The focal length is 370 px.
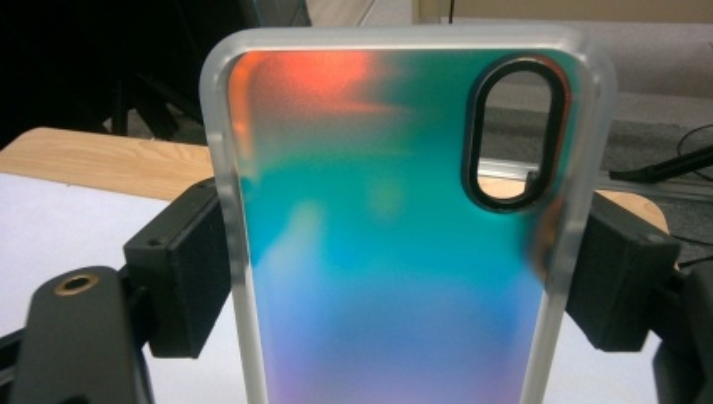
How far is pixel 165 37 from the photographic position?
1.261 meters

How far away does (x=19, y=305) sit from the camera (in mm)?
323

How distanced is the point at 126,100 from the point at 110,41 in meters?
0.210

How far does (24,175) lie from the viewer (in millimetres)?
467

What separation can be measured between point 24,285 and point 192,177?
183mm

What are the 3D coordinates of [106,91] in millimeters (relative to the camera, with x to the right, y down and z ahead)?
(-937, -420, 1367)

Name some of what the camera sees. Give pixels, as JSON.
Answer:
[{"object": "upright phone case", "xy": [390, 253]}]

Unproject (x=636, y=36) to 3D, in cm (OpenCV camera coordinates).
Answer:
(134.5, -79.6, 172.9)

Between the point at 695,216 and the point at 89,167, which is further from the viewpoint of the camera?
the point at 695,216

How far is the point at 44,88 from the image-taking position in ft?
3.888

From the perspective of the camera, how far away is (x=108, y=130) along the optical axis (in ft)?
4.644

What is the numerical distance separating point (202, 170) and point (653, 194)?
1.435 meters

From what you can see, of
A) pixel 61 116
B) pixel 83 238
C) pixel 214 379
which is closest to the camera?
pixel 214 379

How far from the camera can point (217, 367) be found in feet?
0.862

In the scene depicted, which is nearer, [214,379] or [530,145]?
[214,379]

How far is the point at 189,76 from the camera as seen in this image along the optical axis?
1401mm

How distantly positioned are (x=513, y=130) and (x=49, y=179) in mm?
1425

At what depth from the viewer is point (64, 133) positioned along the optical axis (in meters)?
0.523
